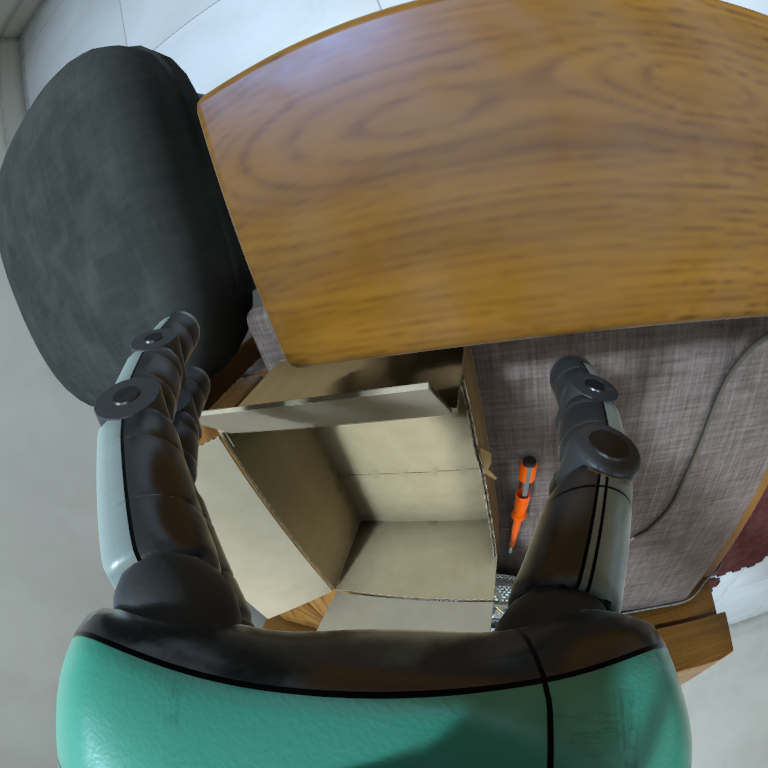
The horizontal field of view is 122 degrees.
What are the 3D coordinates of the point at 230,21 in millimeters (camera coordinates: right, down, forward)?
(-304, -717, 406)

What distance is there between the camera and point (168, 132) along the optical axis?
19.4 cm

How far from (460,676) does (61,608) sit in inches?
55.00

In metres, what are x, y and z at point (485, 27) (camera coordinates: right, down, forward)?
(0.025, -0.089, 0.056)

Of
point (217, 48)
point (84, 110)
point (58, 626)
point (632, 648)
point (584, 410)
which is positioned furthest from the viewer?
point (58, 626)

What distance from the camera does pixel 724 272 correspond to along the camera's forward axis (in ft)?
0.228

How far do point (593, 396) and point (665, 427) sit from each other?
20.5 centimetres

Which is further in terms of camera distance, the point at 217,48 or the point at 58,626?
the point at 58,626

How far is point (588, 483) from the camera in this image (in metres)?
0.067

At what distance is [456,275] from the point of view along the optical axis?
96 millimetres

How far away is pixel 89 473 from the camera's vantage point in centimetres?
90.0

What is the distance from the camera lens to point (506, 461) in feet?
0.923

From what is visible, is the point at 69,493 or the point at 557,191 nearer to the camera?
the point at 557,191

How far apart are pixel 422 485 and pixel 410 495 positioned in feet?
0.065

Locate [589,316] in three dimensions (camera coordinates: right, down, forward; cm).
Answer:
(5.9, -1.9, 9.1)

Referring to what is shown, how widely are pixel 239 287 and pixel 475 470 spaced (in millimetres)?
255

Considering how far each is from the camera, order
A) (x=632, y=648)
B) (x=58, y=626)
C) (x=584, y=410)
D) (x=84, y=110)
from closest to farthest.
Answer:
(x=632, y=648)
(x=584, y=410)
(x=84, y=110)
(x=58, y=626)

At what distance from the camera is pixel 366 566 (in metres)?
0.313

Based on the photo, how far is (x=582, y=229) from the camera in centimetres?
7.9

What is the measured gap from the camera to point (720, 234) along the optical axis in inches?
2.55

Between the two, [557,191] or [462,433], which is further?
[462,433]

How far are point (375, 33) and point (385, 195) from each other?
0.157 ft

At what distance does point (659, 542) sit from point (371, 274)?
423mm
